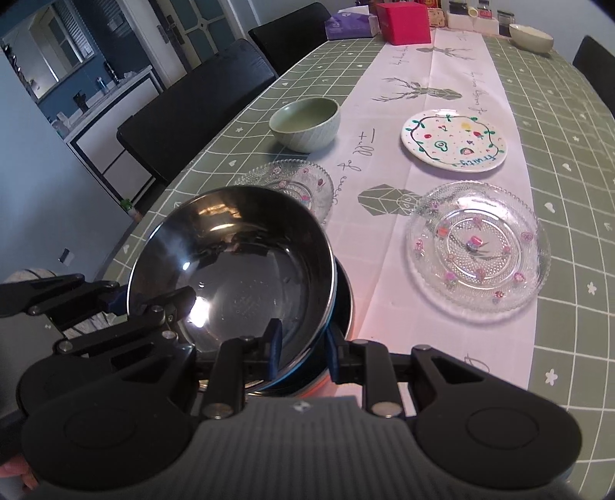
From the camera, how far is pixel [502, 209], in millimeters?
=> approximately 249 millimeters
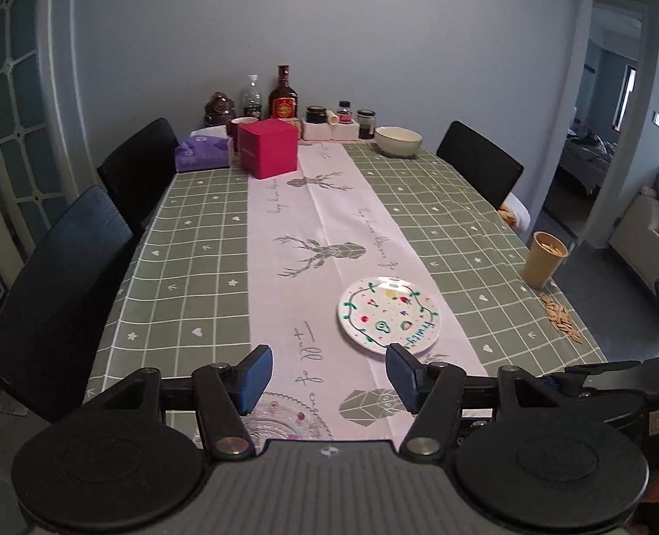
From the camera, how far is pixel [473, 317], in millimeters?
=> approximately 462 millimeters
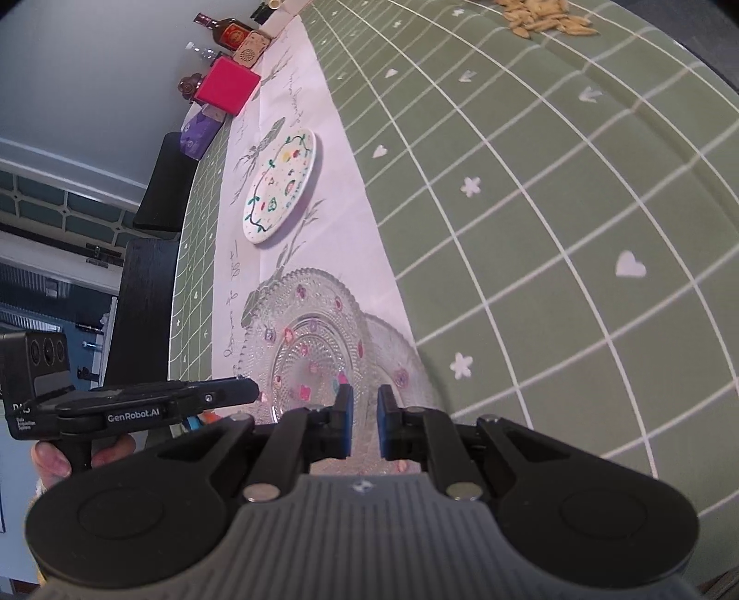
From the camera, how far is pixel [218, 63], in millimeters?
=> approximately 590 millimeters
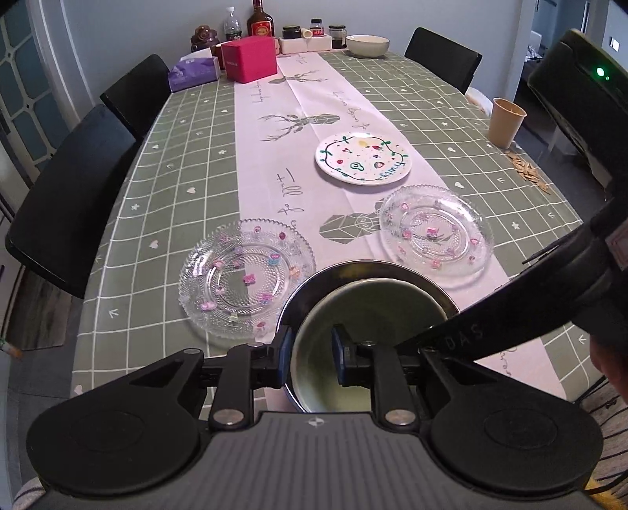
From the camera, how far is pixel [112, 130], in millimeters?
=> approximately 466 millimeters
